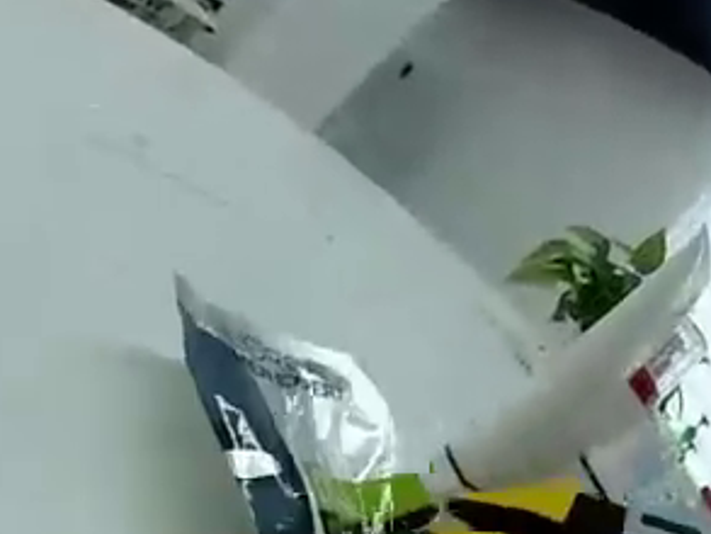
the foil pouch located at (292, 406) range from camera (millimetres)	158
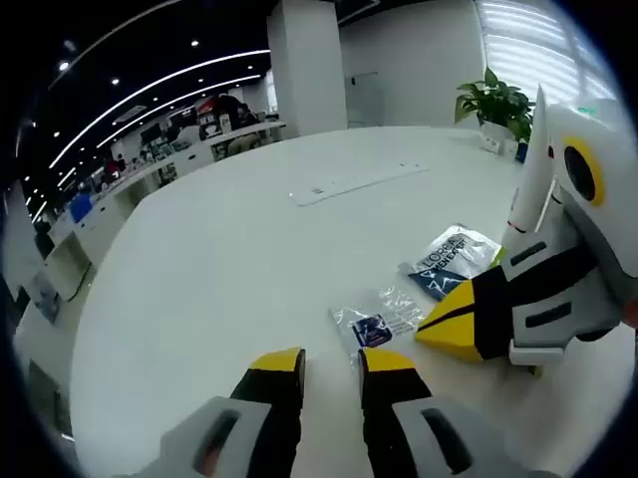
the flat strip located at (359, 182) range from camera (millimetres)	336
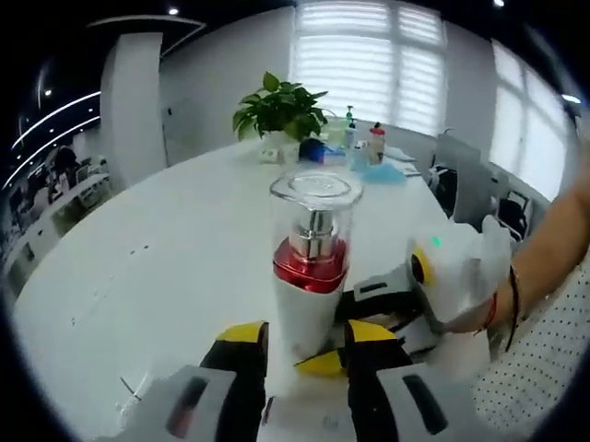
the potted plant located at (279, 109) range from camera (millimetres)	601
